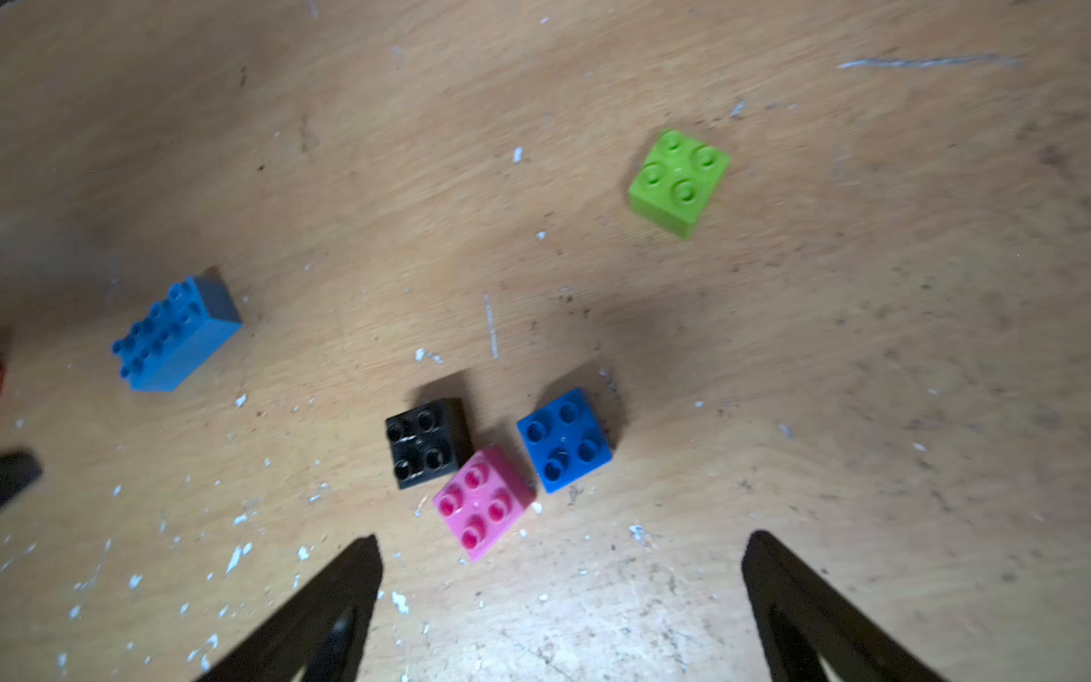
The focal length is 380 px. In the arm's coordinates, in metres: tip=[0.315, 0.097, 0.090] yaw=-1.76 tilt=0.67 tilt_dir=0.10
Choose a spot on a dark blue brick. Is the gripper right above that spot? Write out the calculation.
Dark blue brick: at (564, 439)
Where the gripper would land: (592, 491)
Error right in the image ≈ -0.008 m
Error up in the image ≈ 0.022 m
Image right, in the arm's axes = (cos(yaw), sin(yaw)) = (cos(-1.76), sin(-1.76)) = (-0.188, -0.982)
Image up, in the arm's axes = (-sin(yaw), cos(yaw)) = (0.982, -0.188)
Move = error right × image right + error up × image up = -0.008 × (-0.188, -0.982) + 0.022 × (0.982, -0.188) = (0.023, 0.004) m
New position = tip + move = (0.315, 0.097) + (0.023, 0.004) = (0.338, 0.101) m
Length of the move = √(0.023² + 0.004²) = 0.023 m
Lined up (within 0.02 m)? 0.023 ≥ 0.02, so no
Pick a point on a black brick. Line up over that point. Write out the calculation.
Black brick: at (427, 442)
Where the gripper would land: (592, 491)
Error right in the image ≈ -0.072 m
Error up in the image ≈ 0.020 m
Image right, in the arm's axes = (cos(yaw), sin(yaw)) = (cos(-1.76), sin(-1.76)) = (-0.188, -0.982)
Image up, in the arm's axes = (-sin(yaw), cos(yaw)) = (0.982, -0.188)
Move = error right × image right + error up × image up = -0.072 × (-0.188, -0.982) + 0.020 × (0.982, -0.188) = (0.033, 0.067) m
New position = tip + move = (0.315, 0.097) + (0.033, 0.067) = (0.348, 0.164) m
Length of the move = √(0.033² + 0.067²) = 0.075 m
Lined up already (within 0.02 m)? 0.075 ≥ 0.02, so no
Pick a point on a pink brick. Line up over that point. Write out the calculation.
Pink brick: at (483, 502)
Where the gripper would land: (592, 491)
Error right in the image ≈ -0.044 m
Error up in the image ≈ -0.003 m
Image right, in the arm's axes = (cos(yaw), sin(yaw)) = (cos(-1.76), sin(-1.76)) = (-0.188, -0.982)
Image up, in the arm's axes = (-sin(yaw), cos(yaw)) = (0.982, -0.188)
Move = error right × image right + error up × image up = -0.044 × (-0.188, -0.982) + (-0.003) × (0.982, -0.188) = (0.005, 0.044) m
New position = tip + move = (0.315, 0.097) + (0.005, 0.044) = (0.320, 0.141) m
Length of the move = √(0.005² + 0.044²) = 0.044 m
Lined up already (within 0.02 m)? 0.044 ≥ 0.02, so no
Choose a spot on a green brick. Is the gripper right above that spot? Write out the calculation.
Green brick: at (679, 183)
Where the gripper would land: (592, 491)
Error right in the image ≈ 0.042 m
Error up in the image ≈ 0.120 m
Image right, in the arm's axes = (cos(yaw), sin(yaw)) = (cos(-1.76), sin(-1.76)) = (-0.188, -0.982)
Image up, in the arm's axes = (-sin(yaw), cos(yaw)) = (0.982, -0.188)
Move = error right × image right + error up × image up = 0.042 × (-0.188, -0.982) + 0.120 × (0.982, -0.188) = (0.110, -0.064) m
New position = tip + move = (0.315, 0.097) + (0.110, -0.064) = (0.425, 0.033) m
Length of the move = √(0.110² + (-0.064)²) = 0.127 m
Lined up (within 0.02 m)? 0.127 ≥ 0.02, so no
